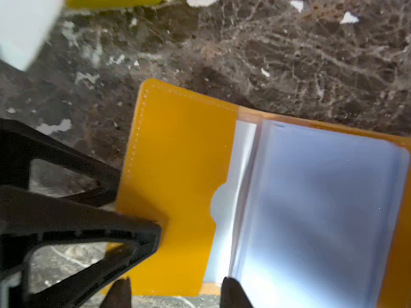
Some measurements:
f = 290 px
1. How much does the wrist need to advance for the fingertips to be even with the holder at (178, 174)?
6.2 cm along the approach axis.
